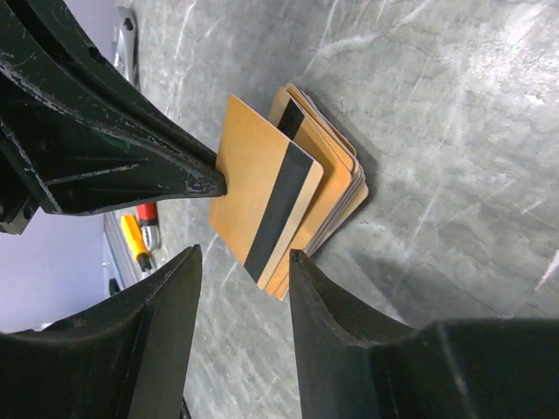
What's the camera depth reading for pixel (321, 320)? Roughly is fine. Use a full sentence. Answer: Relative to the camera, pixel (321, 320) sits at a depth of 8 centimetres.
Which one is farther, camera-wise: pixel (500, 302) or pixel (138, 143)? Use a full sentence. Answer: Comparing how far pixel (500, 302) and pixel (138, 143) are from the camera, the farther is pixel (138, 143).
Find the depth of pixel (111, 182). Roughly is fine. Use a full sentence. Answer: From the viewpoint of this photo, pixel (111, 182) is 18 centimetres away.
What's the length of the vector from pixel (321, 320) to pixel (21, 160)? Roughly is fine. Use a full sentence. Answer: The vector from pixel (321, 320) to pixel (21, 160) has a length of 15 centimetres.
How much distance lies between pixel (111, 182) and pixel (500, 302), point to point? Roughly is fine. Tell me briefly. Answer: The estimated distance from pixel (500, 302) to pixel (111, 182) is 17 centimetres.
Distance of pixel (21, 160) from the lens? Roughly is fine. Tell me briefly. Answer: The picture puts pixel (21, 160) at a depth of 15 centimetres.
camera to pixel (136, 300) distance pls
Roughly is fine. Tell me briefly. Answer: Judging by eye, pixel (136, 300) is 9 centimetres from the camera.
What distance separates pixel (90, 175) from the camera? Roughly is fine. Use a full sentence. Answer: Relative to the camera, pixel (90, 175) sits at a depth of 17 centimetres.
